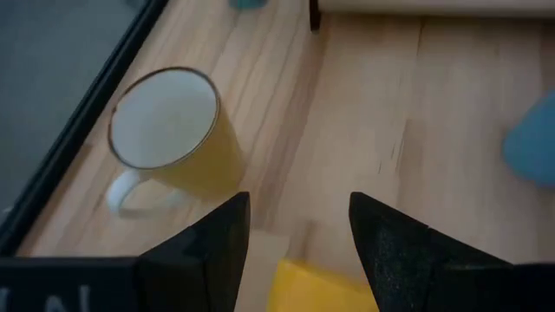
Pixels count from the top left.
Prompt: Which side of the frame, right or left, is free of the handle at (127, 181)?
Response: right

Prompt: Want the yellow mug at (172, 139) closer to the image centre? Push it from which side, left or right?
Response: left

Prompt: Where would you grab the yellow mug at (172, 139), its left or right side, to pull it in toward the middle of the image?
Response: right

